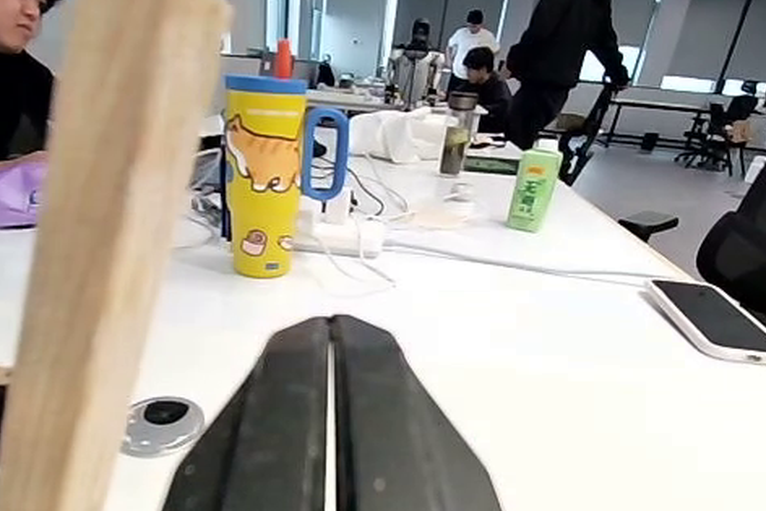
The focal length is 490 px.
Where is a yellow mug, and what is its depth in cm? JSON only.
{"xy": [270, 128], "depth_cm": 45.6}
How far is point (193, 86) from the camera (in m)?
0.098
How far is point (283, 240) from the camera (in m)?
0.498
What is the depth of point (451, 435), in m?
0.066
